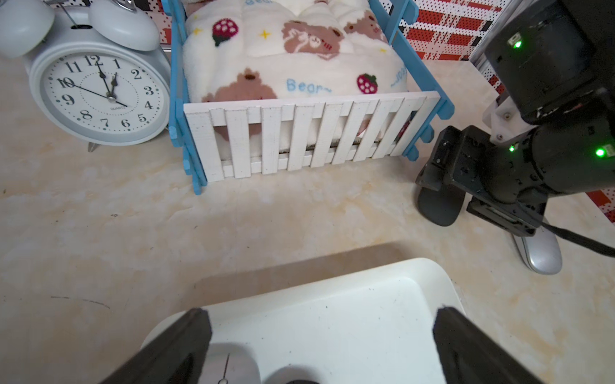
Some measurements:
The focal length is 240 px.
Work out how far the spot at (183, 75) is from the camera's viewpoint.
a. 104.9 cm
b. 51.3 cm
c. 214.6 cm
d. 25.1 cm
d.

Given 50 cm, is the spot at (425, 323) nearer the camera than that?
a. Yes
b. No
a.

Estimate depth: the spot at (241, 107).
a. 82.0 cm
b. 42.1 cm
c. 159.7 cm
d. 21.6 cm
d.

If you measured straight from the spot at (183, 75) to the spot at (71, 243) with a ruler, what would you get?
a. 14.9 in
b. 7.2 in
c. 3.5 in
b.

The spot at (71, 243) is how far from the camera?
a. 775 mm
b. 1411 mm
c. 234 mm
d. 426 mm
c.

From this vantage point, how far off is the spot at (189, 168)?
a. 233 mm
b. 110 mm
a.

